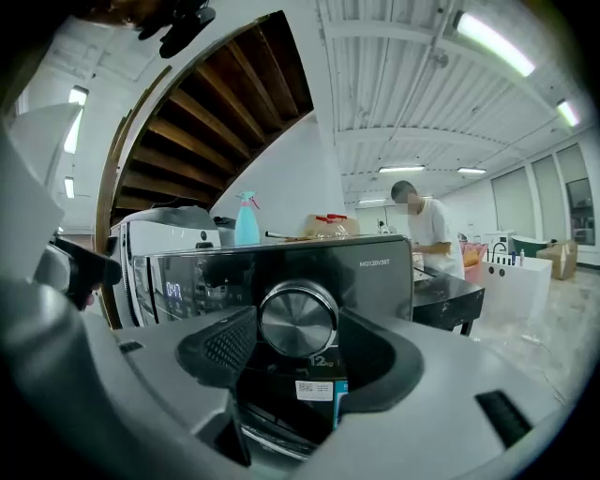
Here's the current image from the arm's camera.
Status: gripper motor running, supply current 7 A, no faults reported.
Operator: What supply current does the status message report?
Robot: The reported supply current is 7 A.
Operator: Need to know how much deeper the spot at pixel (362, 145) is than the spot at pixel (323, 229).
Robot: 166.6cm behind.
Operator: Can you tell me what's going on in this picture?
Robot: A gripper faces a dark appliance with a large silver knob in a bright white room, with a wooden staircase overhead and a person standing at a table in the background.
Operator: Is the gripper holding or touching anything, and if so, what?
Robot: Nothing clearly; a round silver knob is in front of it
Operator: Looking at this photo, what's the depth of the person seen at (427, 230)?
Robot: Estimated at 79.6cm.
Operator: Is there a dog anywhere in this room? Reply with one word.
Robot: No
